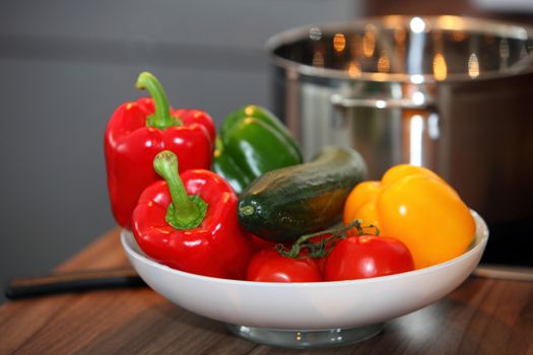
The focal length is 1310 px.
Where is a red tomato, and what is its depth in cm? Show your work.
Location: (367, 258)
Edges: (326, 263), (410, 253)
Apparent size = √((410 − 326)² + (263 − 253)²) = 85 px
Actual size ≈ 6.5 cm
Distance = focal length × actual size ÷ apparent size = 1310 × 6.5 ÷ 85 = 100.2 cm
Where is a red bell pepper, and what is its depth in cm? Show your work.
Location: (147, 141)
Edges: (111, 204), (180, 111)
Apparent size = √((180 − 111)² + (204 − 111)²) = 116 px
Actual size ≈ 10.0 cm
Distance = focal length × actual size ÷ apparent size = 1310 × 10.0 ÷ 116 = 112.9 cm
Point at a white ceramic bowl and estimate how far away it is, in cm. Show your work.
Location: (307, 294)
Edges: (148, 285), (474, 267)
Apparent size = √((474 − 148)² + (285 − 267)²) = 326 px
Actual size ≈ 24.4 cm
Distance = focal length × actual size ÷ apparent size = 1310 × 24.4 ÷ 326 = 98.0 cm
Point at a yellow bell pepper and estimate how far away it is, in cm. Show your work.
Location: (414, 213)
Edges: (355, 187), (472, 239)
Apparent size = √((472 − 355)² + (239 − 187)²) = 128 px
Actual size ≈ 10.2 cm
Distance = focal length × actual size ÷ apparent size = 1310 × 10.2 ÷ 128 = 104.4 cm
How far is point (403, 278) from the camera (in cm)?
97.1
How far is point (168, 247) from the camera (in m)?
1.01
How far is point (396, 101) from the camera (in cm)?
137.4
